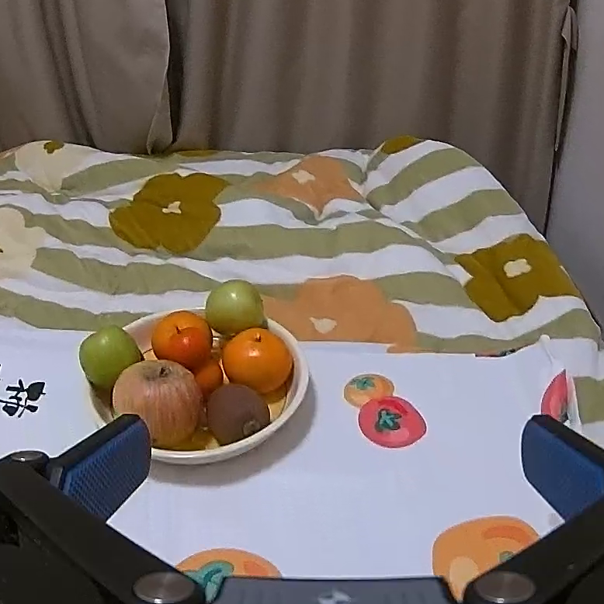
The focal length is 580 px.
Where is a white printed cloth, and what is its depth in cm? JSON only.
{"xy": [401, 481], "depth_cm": 44.1}
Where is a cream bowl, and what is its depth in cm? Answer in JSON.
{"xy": [296, 393], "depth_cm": 47.7}
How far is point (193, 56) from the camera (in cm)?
134.1
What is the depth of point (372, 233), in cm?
106.1
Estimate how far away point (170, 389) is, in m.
0.428
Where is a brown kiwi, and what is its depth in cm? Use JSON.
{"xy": [238, 411], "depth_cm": 44.5}
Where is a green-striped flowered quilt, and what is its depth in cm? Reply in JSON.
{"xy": [168, 241], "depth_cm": 109.8}
